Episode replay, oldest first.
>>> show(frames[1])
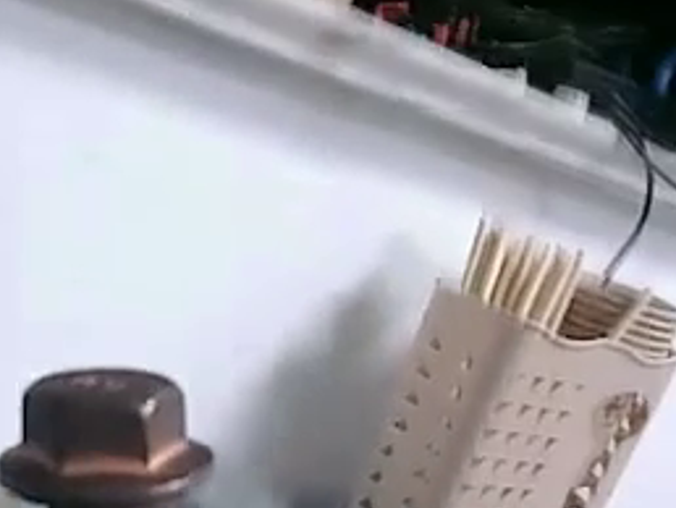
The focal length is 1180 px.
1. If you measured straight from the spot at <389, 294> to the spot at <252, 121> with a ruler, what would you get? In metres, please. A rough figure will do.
0.15
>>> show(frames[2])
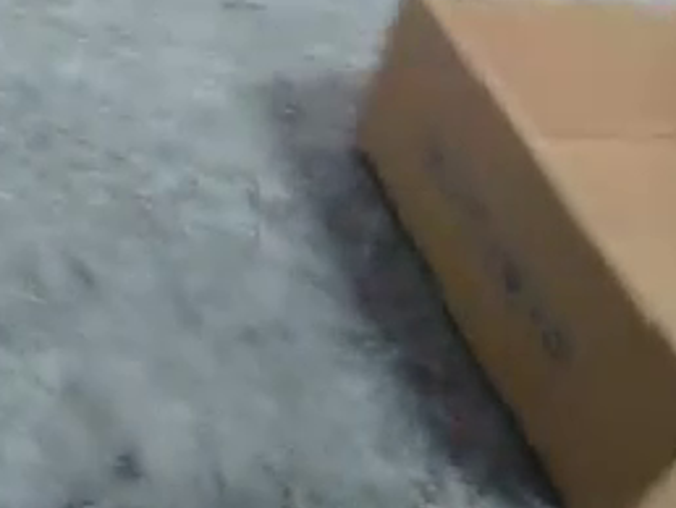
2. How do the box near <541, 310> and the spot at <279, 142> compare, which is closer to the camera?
box near <541, 310>
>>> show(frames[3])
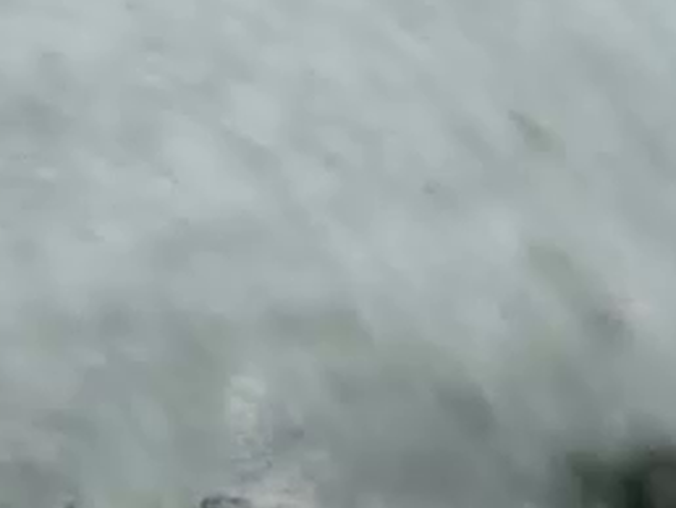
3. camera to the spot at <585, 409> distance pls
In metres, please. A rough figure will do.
0.22
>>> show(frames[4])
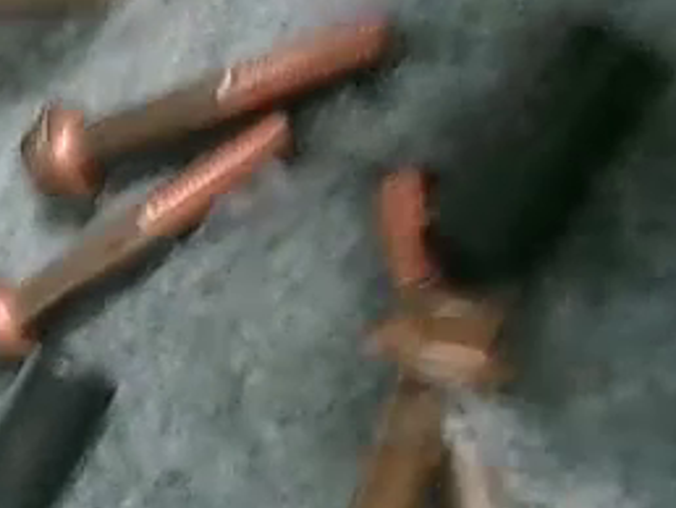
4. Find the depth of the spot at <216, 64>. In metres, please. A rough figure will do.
0.22
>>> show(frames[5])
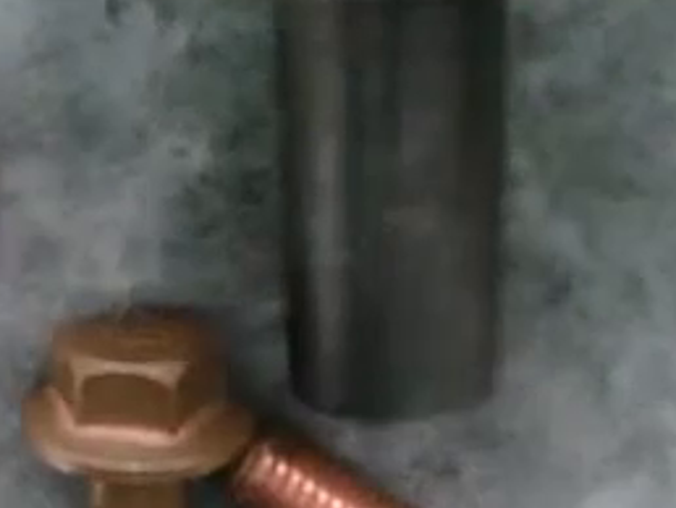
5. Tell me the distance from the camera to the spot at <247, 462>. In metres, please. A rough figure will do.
0.11
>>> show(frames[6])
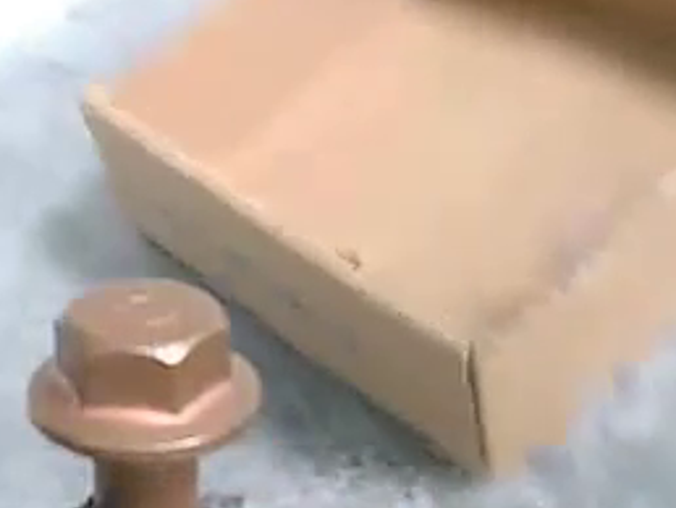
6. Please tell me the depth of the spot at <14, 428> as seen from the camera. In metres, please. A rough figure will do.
0.33
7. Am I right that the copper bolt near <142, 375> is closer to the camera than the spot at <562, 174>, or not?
yes
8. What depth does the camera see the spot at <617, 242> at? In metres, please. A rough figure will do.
0.26
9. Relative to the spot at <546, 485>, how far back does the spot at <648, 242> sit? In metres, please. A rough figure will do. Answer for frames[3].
0.04
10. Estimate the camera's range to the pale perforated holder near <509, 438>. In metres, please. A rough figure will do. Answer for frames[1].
0.61
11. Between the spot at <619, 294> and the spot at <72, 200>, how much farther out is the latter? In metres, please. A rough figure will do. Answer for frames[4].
0.06
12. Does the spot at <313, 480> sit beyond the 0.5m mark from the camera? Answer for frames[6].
no
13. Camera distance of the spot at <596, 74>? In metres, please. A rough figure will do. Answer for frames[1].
0.75
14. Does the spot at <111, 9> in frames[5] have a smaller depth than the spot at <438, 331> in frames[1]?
yes
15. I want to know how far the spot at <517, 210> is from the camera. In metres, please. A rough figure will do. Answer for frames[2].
0.28
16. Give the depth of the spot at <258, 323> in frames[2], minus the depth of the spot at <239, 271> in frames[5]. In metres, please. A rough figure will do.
0.18
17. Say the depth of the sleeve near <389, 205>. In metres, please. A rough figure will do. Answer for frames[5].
0.09
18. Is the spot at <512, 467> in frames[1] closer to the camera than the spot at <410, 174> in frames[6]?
no
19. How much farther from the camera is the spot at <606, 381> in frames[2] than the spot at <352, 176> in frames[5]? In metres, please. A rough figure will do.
0.16
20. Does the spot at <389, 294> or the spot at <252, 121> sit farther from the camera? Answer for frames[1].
spot at <389, 294>
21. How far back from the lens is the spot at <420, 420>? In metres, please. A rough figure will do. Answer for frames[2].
0.28
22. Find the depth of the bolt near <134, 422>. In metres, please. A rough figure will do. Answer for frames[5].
0.10
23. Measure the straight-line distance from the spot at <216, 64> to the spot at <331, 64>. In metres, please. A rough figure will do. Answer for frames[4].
0.03
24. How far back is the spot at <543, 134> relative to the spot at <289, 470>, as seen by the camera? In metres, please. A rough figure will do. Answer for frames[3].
0.06
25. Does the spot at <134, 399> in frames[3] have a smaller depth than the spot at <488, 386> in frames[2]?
yes
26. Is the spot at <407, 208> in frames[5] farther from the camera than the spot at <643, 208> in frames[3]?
no
